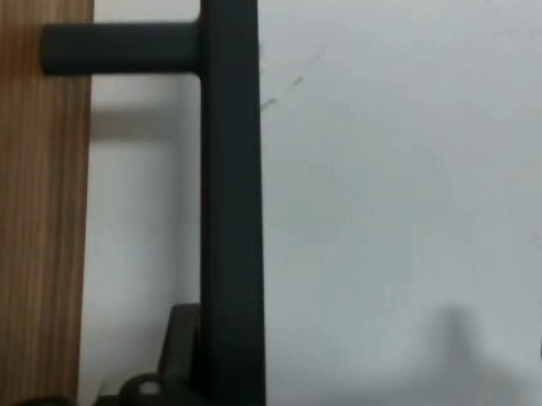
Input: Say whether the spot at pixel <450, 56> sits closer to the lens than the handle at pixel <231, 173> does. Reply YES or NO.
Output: NO
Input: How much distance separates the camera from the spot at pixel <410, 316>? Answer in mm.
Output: 240 millimeters
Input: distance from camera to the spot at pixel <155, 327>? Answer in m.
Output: 0.240 meters
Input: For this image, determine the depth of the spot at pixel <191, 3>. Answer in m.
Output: 0.274 meters
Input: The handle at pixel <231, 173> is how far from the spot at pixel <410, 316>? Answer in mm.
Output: 96 millimeters
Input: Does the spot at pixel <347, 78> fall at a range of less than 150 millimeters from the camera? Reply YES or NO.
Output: NO
